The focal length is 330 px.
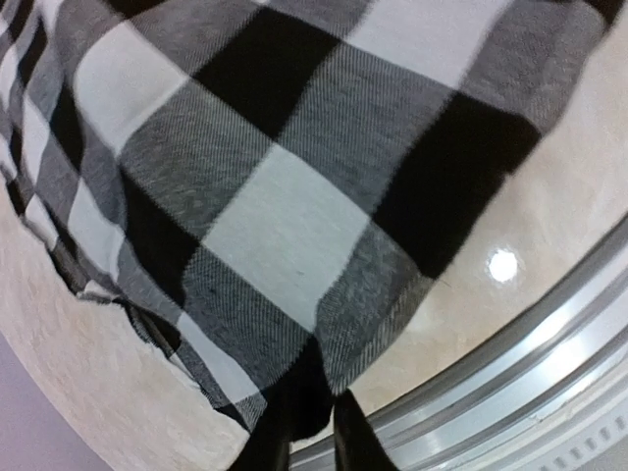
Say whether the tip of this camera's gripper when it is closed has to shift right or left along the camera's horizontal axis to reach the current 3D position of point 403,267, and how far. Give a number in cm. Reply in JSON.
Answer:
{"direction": "right", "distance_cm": 3.2}

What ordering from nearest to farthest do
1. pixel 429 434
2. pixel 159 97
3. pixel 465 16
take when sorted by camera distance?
1. pixel 465 16
2. pixel 159 97
3. pixel 429 434

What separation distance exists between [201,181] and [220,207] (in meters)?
0.012

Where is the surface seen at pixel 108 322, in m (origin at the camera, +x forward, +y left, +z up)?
(0.197, 0.141, -0.064)

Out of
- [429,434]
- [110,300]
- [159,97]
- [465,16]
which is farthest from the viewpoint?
[110,300]

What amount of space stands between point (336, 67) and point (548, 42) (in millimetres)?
81

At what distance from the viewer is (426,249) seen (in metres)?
0.114

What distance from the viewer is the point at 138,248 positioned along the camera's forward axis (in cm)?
13.5

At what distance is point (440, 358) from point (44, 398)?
45.2cm

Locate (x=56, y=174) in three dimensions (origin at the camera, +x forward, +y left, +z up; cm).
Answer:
(14.1, 13.6, 3.0)

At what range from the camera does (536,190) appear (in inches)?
4.30

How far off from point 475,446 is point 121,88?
24.7cm

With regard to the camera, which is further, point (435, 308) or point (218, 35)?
point (435, 308)

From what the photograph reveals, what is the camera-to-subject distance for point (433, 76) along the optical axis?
9.8cm

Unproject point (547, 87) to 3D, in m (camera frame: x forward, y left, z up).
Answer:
(0.093, -0.086, 0.052)

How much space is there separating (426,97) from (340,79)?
0.029 metres

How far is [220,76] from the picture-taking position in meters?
0.108

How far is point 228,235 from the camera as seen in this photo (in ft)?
0.403

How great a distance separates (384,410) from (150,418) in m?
0.185

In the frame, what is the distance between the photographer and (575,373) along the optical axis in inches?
4.63

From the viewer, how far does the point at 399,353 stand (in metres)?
0.142

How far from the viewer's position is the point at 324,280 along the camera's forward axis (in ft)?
0.387

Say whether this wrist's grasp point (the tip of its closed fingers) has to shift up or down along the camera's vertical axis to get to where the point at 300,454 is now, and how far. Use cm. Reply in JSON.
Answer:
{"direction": "down", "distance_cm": 8.9}

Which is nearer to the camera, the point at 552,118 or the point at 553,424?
the point at 552,118

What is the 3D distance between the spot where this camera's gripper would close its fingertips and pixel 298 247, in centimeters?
5.3

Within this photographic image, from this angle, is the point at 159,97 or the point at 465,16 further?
the point at 159,97

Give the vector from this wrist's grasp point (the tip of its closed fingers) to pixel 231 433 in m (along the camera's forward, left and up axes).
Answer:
(0.096, 0.054, -0.082)
